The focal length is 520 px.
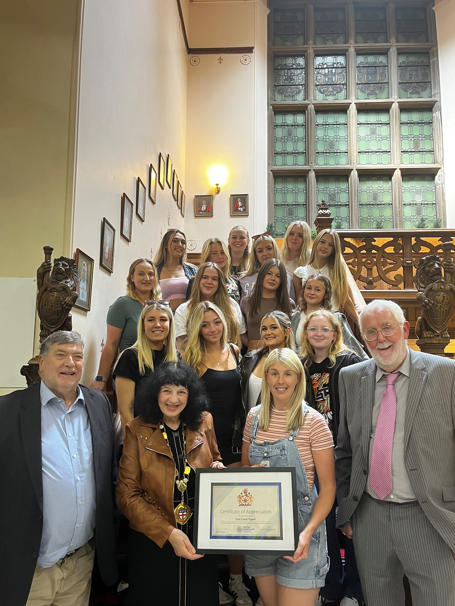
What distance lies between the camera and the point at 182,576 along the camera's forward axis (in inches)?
92.6

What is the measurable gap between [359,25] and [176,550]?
10883 millimetres

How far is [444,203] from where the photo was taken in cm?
954

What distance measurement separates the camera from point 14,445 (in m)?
2.18

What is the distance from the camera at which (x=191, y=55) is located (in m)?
9.84

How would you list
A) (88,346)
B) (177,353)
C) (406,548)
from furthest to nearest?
(88,346) → (177,353) → (406,548)

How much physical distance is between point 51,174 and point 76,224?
0.38 meters

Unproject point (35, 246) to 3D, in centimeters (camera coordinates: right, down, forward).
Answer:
(-132, -39, 356)

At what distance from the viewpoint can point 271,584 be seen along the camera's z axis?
2.29 metres

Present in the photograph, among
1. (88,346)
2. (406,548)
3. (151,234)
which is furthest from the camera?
(151,234)

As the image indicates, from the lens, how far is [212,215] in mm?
9331

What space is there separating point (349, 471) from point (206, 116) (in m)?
8.45

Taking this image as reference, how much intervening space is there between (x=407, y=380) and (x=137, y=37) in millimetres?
5175

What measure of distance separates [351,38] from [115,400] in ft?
30.3

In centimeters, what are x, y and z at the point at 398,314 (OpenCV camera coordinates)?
(78, 5, 234)

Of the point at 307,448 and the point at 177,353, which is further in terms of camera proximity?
the point at 177,353

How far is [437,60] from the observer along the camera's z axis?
9.99 meters

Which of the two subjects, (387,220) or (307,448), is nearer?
(307,448)

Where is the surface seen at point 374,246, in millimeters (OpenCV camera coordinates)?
(1700, -652, 5957)

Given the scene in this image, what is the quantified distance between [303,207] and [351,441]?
791cm

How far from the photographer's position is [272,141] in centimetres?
1008

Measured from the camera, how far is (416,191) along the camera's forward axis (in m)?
9.76

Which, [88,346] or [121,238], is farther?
[121,238]
